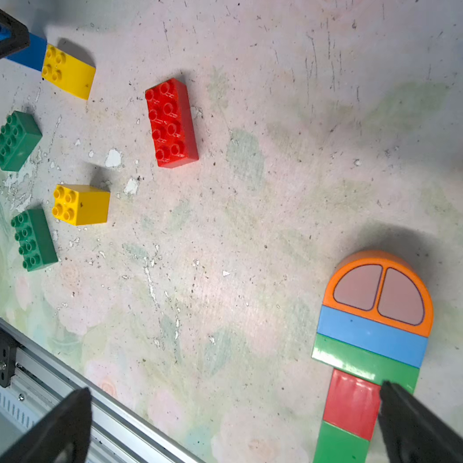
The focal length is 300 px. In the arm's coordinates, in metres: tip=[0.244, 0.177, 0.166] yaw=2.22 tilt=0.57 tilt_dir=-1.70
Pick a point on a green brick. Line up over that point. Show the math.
Green brick: at (363, 364)
Where the gripper would land: (311, 283)
Gap right in the image ≈ 0.039 m
Gap up in the image ≈ -0.037 m
Image right, in the arm's axes = (cos(yaw), sin(yaw)) = (cos(2.22), sin(2.22)) = (-0.605, 0.797)
Image up, in the arm's axes = (-sin(yaw), cos(yaw)) = (-0.797, -0.605)
Move = gap right × image right + gap up × image up = 0.039 × (-0.605, 0.797) + (-0.037) × (-0.797, -0.605) = (0.006, 0.053) m
New position = tip + move = (0.244, 0.177) + (0.006, 0.053) = (0.250, 0.230) m
Distance to move = √(0.006² + 0.053²) = 0.053 m
Lined up before the move (within 0.02 m)? 0.053 ≥ 0.02, so no
